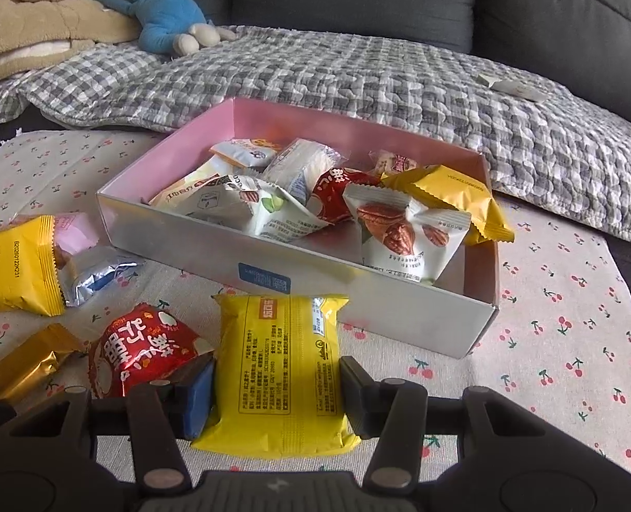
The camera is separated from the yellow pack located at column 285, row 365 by 12.9 cm.
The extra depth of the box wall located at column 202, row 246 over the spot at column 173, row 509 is 17.4 cm.
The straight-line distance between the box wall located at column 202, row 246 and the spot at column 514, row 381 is 20.1 cm.
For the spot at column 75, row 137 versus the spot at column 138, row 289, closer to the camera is the spot at column 138, row 289.
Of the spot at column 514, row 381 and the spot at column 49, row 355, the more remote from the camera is the spot at column 514, row 381.
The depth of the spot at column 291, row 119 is 35.8 cm.
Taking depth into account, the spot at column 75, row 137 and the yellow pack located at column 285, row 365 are 45.4 cm apart.
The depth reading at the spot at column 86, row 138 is 40.6 cm.
